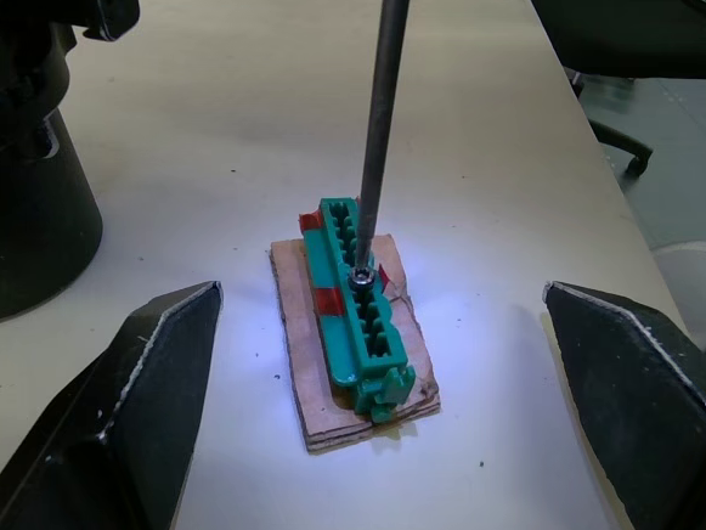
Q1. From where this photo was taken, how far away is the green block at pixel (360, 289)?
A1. About 9.1 cm from the camera.

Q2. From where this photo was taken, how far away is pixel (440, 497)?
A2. About 8.5 cm from the camera.

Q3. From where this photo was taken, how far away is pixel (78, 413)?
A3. About 6.0 cm from the camera.

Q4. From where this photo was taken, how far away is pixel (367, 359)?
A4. About 8.3 cm from the camera.

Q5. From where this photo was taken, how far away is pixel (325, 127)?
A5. About 15.6 cm from the camera.

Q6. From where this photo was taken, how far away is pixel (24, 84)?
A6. About 7.7 cm from the camera.

